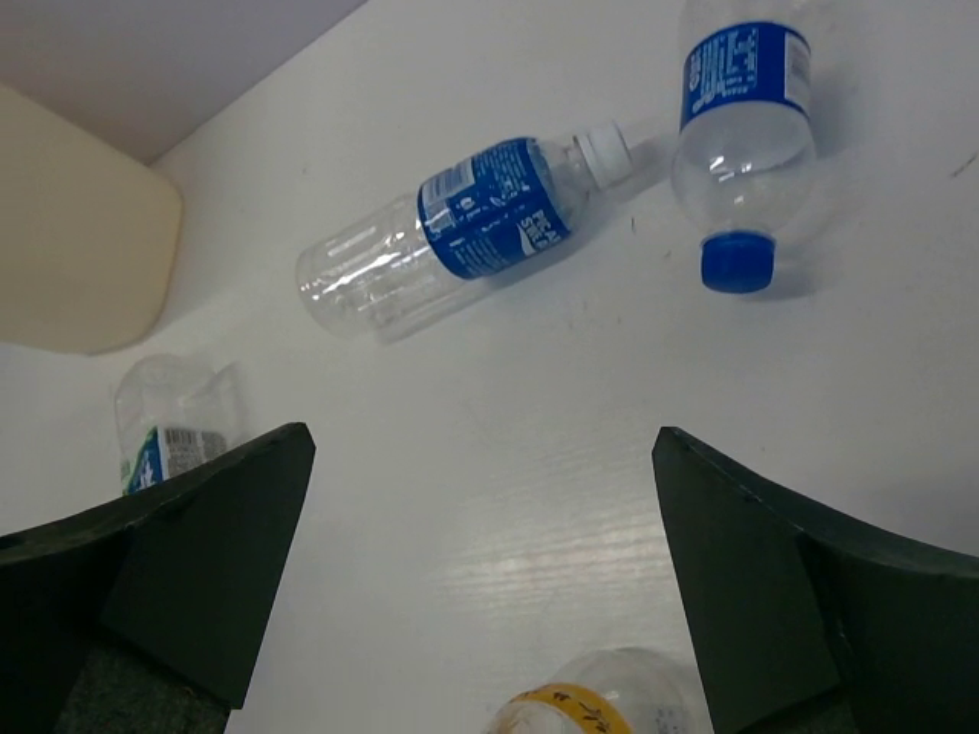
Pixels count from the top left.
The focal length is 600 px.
Distance of the blue-capped bottle located at (745, 153) relative to the blue cap located at (736, 259)? -> 0.047 m
Does the blue cap located at (736, 259) surpass 0.063 m in width? -> no
